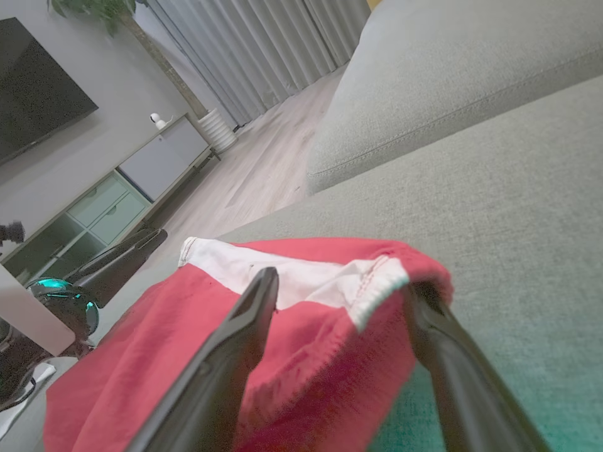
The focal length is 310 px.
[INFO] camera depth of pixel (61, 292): 0.24 m.
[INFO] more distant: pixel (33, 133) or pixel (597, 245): Pixel (33, 133).
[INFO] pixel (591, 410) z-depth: 0.07 m.
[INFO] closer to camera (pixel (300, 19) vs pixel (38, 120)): Pixel (38, 120).
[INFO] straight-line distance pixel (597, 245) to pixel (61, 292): 0.33 m.
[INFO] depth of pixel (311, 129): 2.07 m.
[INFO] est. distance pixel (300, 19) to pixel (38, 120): 2.39 m.
